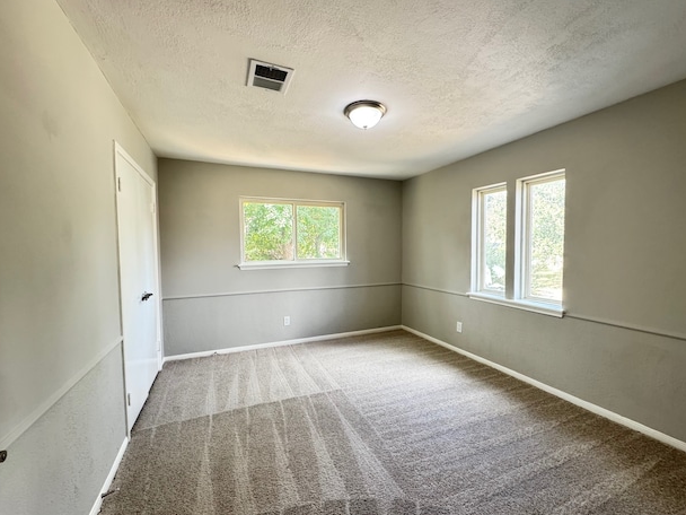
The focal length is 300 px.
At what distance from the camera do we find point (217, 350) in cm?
377

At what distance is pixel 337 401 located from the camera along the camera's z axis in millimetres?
2623

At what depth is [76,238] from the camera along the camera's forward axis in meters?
1.41

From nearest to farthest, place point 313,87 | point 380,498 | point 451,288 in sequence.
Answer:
1. point 380,498
2. point 313,87
3. point 451,288

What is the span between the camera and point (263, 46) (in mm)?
1584

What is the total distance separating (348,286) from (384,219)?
119 centimetres

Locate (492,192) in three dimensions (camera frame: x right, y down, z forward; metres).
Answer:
(1.70, -0.74, 3.46)

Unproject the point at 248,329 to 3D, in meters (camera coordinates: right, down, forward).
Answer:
(-1.24, 0.95, 3.92)

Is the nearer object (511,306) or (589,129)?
(589,129)

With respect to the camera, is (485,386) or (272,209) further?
(272,209)

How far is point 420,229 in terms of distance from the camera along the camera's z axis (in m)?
4.44

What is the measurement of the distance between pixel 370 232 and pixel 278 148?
198cm

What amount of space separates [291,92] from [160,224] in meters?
2.40

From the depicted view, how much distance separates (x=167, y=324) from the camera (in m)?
3.54

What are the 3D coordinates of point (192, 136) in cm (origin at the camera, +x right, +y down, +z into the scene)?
(-142, -114, 281)

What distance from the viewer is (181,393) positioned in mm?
2769

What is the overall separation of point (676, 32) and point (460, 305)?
111 inches

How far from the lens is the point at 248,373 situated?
126 inches

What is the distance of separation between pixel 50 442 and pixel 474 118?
3191 millimetres

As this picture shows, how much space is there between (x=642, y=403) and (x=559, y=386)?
0.58 metres

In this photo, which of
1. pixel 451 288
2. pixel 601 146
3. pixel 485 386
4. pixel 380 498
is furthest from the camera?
pixel 451 288

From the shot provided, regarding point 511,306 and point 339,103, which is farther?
point 511,306

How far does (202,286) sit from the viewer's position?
3.71 metres
